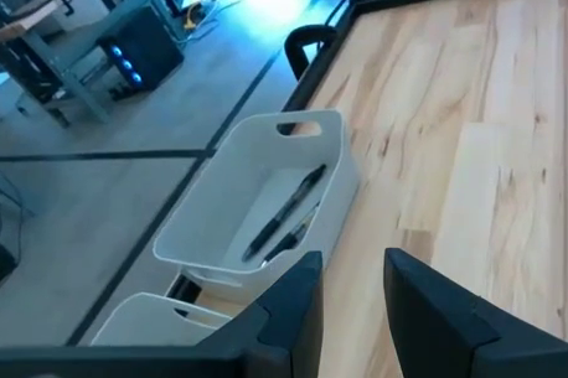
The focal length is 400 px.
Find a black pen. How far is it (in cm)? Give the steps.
Position in the image: (311, 180)
Opposite edges: (245, 259), (323, 165)
Span in pixels = √((323 - 245)² + (259 - 165)²) = 122 px
True span ≈ 14.0 cm
Depth = focal length × true span / span in pixels = 400 × 14.0 / 122 = 45.9 cm
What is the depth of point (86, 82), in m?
3.241
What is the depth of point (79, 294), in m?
1.873
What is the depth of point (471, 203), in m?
0.368
